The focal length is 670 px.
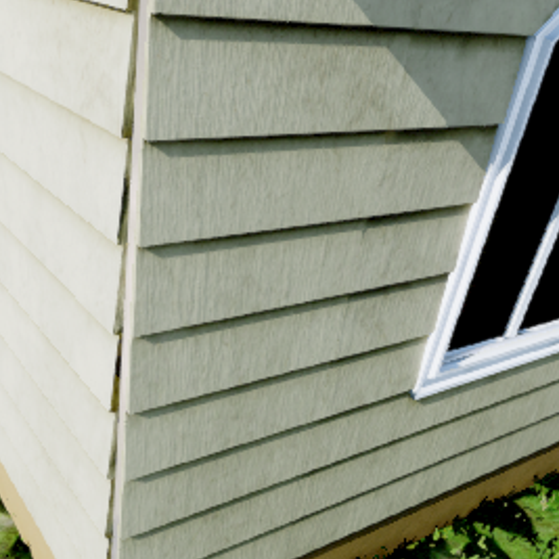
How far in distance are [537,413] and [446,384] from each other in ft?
3.27

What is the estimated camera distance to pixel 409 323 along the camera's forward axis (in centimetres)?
250

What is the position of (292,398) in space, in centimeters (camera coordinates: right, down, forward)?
(3, 42, 226)

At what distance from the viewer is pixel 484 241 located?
2535 millimetres

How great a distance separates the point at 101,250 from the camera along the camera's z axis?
1716 millimetres

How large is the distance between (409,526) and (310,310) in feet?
5.71

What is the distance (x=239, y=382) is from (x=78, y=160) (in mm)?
802

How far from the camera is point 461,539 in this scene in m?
3.55

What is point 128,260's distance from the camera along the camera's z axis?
165 centimetres

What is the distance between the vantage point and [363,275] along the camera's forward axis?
221cm

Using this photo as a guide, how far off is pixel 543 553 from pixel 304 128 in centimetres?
277

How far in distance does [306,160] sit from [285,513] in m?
1.39

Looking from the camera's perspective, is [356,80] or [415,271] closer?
[356,80]

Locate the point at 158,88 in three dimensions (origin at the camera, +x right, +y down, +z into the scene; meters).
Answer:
(-0.27, -0.40, 1.51)

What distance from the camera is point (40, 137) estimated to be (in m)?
1.91

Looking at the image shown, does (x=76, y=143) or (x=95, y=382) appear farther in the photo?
(x=95, y=382)

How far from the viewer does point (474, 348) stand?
9.65ft

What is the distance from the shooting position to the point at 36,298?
2.16 meters

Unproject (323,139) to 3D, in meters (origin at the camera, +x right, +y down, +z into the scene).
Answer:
(0.10, -0.35, 1.89)

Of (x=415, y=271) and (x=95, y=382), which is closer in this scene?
(x=95, y=382)

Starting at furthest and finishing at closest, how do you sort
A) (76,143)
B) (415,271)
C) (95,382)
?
(415,271)
(95,382)
(76,143)

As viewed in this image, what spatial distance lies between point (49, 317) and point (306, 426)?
0.98m

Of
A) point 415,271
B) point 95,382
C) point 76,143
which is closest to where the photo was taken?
point 76,143
